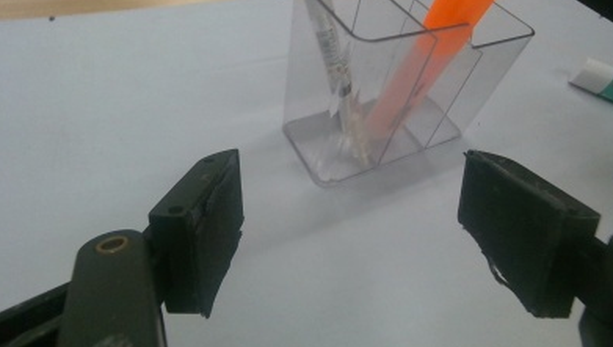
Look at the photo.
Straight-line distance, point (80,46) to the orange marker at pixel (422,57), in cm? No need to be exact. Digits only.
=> 26
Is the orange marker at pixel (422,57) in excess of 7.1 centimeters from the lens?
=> Yes.
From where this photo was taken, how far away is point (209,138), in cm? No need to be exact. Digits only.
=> 22
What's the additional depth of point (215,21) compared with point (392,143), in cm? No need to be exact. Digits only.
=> 10
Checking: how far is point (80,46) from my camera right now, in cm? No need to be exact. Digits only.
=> 27
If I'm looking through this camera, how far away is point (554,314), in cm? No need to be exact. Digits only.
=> 7
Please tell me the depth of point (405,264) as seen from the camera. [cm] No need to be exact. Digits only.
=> 18
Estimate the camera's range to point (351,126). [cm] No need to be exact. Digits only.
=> 17
